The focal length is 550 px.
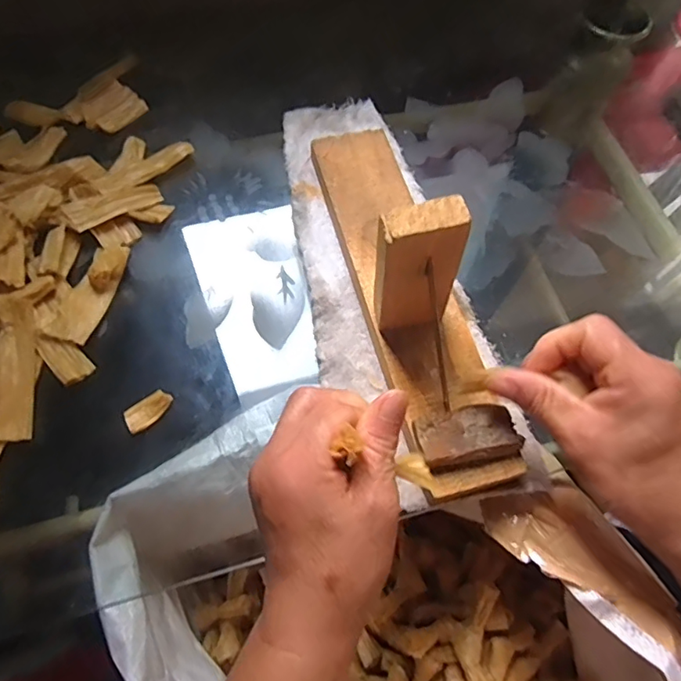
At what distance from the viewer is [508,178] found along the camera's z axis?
1.443 feet

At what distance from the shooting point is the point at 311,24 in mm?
480

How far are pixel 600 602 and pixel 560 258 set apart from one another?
9.04 inches

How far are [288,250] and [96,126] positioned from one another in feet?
0.642

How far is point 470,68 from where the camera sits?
516 mm

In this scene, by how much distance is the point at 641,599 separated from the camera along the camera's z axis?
315mm

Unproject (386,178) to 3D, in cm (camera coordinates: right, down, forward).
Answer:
(3.4, -12.2, 40.6)

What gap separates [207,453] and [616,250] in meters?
0.337

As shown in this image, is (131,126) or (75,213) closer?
(75,213)

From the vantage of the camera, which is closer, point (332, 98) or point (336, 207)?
point (336, 207)

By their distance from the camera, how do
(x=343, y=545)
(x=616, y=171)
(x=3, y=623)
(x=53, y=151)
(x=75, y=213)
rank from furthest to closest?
(x=616, y=171), (x=3, y=623), (x=53, y=151), (x=75, y=213), (x=343, y=545)

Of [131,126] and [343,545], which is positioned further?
[131,126]

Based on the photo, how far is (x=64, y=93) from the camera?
488 mm

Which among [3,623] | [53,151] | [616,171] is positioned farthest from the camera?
[616,171]

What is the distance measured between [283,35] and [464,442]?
388 mm

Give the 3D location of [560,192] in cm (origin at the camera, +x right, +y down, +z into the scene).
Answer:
(17.5, -11.8, 43.5)

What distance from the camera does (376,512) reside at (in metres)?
0.252

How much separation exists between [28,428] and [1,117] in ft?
0.911

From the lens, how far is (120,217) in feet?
1.300

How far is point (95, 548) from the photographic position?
1.221 ft

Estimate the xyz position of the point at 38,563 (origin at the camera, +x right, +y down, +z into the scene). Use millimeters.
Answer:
(-319, 234, 590)

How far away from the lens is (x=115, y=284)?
0.383 meters

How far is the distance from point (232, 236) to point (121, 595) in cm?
25.4
